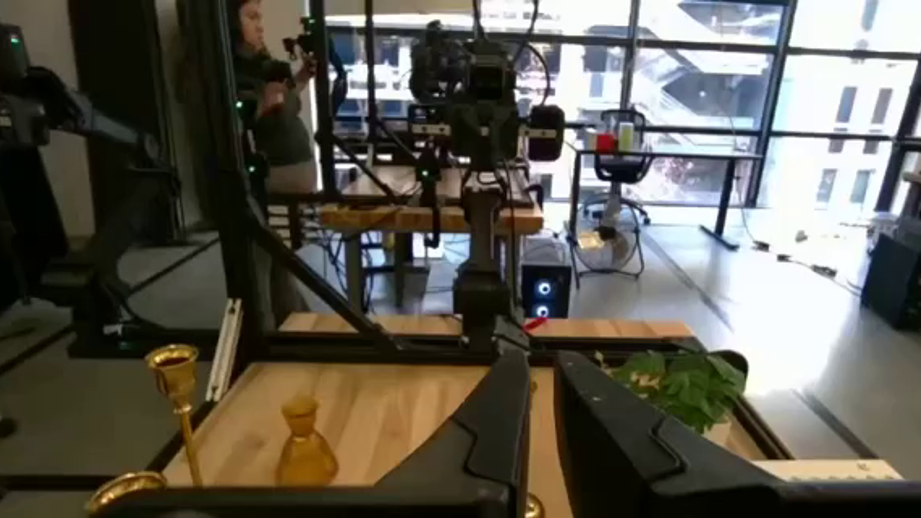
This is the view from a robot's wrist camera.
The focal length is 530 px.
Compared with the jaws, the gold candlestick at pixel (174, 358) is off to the left.
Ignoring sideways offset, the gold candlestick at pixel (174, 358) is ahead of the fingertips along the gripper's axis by 0.224 m.
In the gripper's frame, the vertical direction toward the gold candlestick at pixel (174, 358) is down.
